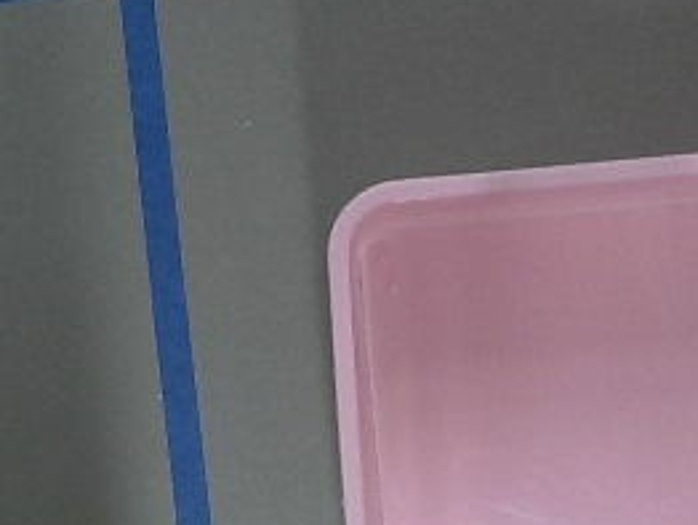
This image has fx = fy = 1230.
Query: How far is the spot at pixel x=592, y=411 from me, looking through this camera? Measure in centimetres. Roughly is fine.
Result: Close to 36 centimetres.
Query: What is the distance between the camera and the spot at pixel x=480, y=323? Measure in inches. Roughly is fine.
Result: The camera is 14 inches from the spot at pixel x=480, y=323.
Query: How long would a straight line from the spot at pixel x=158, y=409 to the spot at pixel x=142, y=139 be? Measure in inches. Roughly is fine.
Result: The distance is about 3 inches.
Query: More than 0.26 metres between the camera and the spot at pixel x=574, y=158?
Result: Yes.
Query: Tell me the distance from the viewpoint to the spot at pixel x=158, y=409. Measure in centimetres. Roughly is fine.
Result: The spot at pixel x=158, y=409 sits about 36 centimetres away.
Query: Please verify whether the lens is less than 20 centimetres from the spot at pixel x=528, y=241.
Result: No.
